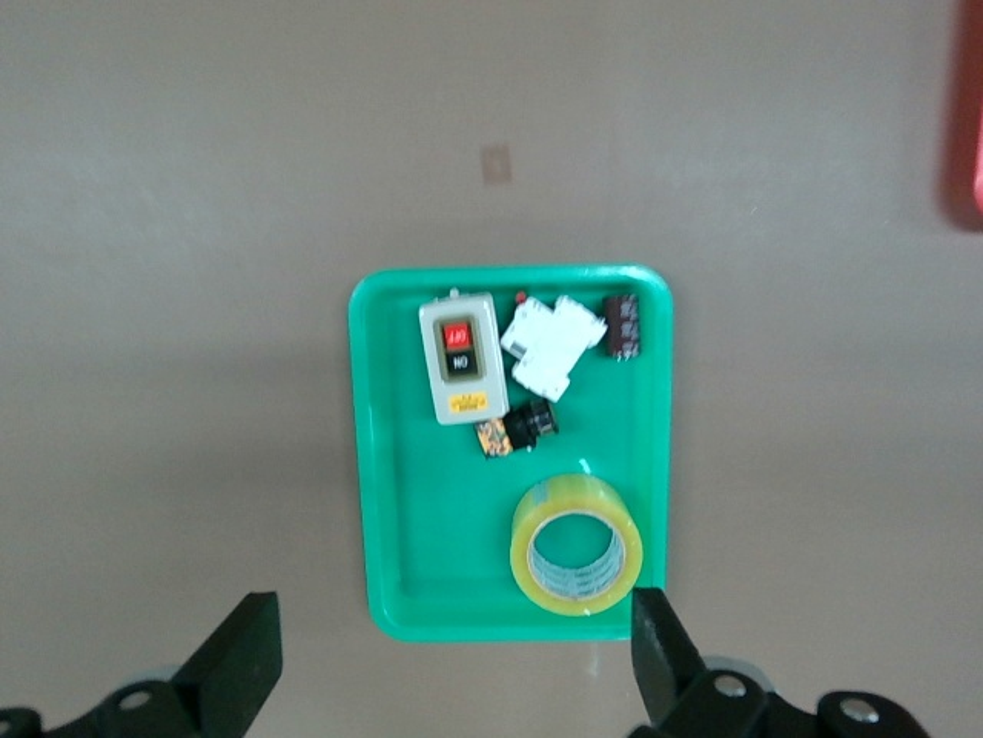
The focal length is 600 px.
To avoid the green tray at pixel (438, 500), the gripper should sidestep right.
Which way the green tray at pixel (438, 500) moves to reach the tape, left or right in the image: right.
